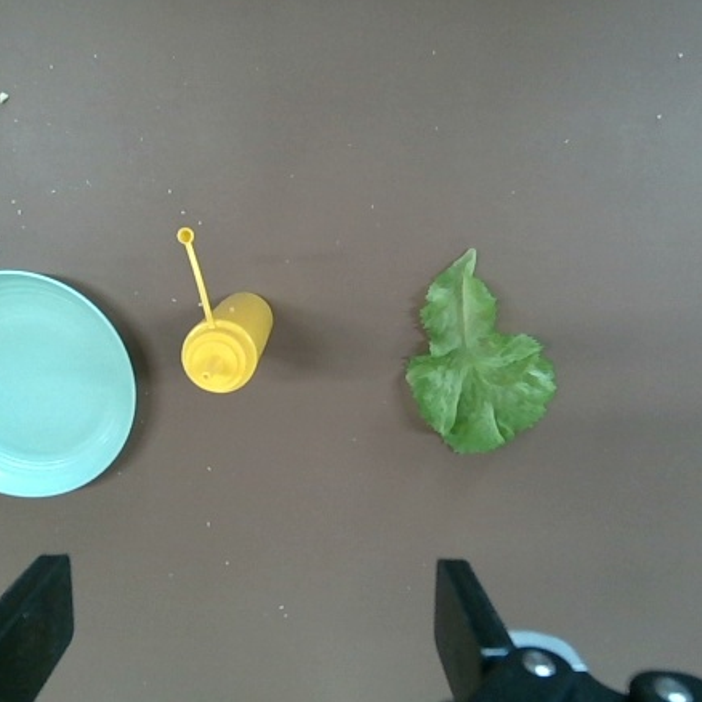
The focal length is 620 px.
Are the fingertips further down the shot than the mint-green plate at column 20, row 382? yes
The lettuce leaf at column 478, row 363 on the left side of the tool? no
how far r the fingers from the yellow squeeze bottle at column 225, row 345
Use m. 0.224
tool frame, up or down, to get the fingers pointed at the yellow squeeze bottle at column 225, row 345 up
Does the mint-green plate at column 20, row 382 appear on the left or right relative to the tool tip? left
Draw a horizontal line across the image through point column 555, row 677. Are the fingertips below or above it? above
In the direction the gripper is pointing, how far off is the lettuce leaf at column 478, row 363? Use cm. 35.5
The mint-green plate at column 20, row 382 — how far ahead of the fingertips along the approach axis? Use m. 0.380
